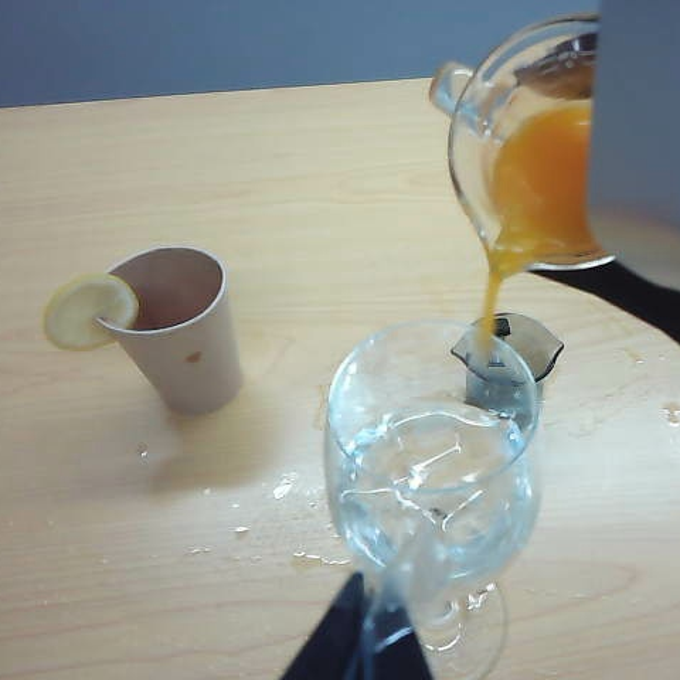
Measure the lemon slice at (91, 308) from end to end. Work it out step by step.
Physical span ≈ 4.5 cm
Edges: (91, 274), (91, 349)
Span in pixels = 349 − 274 = 75 px
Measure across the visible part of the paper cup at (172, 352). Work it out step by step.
Physical span ≈ 10.7 cm
Edges: (155, 250), (182, 412)
Span in pixels = √((182 − 155)² + (412 − 250)²) = 164 px
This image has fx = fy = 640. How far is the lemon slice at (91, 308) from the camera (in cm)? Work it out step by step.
Distance from the camera = focal length × physical span ÷ span in pixels = 640 × 4.5 ÷ 75 = 38.4 cm
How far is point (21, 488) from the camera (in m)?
0.399
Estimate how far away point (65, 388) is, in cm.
44.8
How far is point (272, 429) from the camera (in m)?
0.425
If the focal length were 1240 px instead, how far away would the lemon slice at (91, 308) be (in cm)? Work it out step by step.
Distance from the camera = focal length × physical span ÷ span in pixels = 1240 × 4.5 ÷ 75 = 74.4 cm
